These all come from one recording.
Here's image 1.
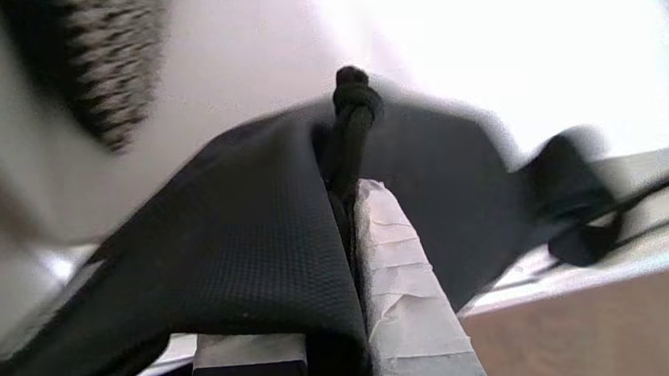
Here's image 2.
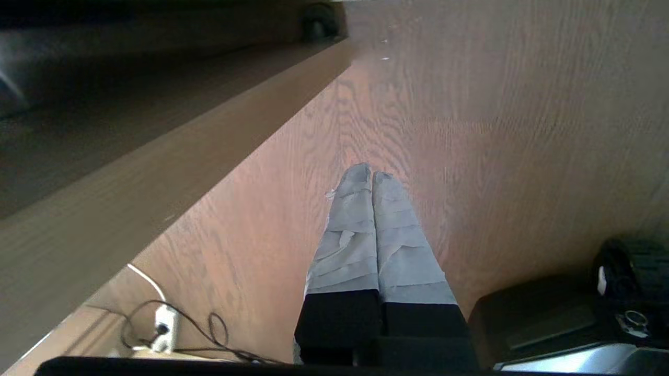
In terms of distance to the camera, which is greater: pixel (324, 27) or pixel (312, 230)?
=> pixel (312, 230)
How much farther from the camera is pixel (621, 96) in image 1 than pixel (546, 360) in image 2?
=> 0.125 metres
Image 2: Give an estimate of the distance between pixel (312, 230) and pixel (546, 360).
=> 0.453 metres
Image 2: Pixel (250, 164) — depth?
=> 0.640 metres
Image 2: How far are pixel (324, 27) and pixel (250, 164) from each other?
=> 0.281 metres
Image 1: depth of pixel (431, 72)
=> 0.603 metres
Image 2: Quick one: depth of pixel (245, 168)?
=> 0.646 metres
